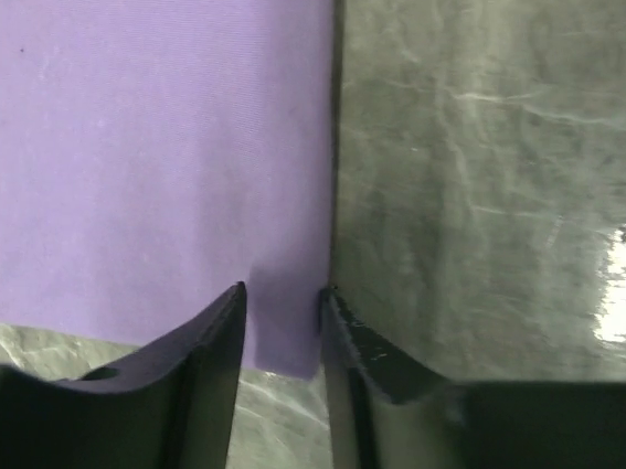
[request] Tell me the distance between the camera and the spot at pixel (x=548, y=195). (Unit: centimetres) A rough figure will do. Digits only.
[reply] 13
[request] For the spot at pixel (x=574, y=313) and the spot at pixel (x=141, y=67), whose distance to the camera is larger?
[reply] spot at pixel (x=141, y=67)
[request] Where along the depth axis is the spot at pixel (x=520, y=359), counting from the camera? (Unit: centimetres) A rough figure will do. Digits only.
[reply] 13
